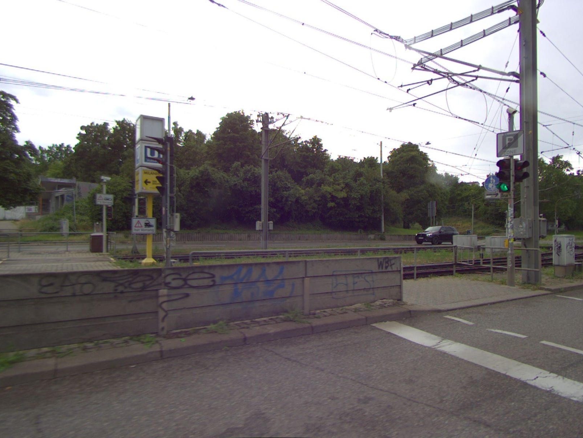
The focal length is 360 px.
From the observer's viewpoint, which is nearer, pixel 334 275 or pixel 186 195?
pixel 334 275

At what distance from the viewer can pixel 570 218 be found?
81.8 m

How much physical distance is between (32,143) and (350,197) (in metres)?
28.4

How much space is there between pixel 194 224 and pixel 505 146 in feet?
81.0

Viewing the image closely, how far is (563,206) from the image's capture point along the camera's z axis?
2810 inches

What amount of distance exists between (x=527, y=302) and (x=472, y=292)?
97 cm

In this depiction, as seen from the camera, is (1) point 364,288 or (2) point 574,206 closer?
(1) point 364,288

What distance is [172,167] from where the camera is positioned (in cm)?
992

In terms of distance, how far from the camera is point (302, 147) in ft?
166

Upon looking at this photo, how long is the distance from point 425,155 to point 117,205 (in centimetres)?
5272

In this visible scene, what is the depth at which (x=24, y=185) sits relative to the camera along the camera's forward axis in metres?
27.6

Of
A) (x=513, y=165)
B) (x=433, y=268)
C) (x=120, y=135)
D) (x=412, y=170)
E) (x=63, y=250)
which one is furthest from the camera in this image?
(x=513, y=165)

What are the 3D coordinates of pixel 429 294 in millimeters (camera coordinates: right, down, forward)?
(2795, 1469, 7432)

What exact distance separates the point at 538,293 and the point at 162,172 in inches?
378

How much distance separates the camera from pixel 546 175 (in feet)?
238

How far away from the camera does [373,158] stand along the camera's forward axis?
232ft

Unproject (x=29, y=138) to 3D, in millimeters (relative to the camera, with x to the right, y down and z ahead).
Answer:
(-20798, -6121, 27613)

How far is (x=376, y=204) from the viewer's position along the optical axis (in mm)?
41442

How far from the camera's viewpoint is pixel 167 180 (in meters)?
9.87

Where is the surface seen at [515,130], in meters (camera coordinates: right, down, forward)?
(5.54, -2.10, 9.17)

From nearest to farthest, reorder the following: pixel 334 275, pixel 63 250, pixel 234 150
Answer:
pixel 334 275, pixel 63 250, pixel 234 150

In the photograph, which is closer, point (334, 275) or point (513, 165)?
point (334, 275)

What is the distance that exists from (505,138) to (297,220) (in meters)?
28.7
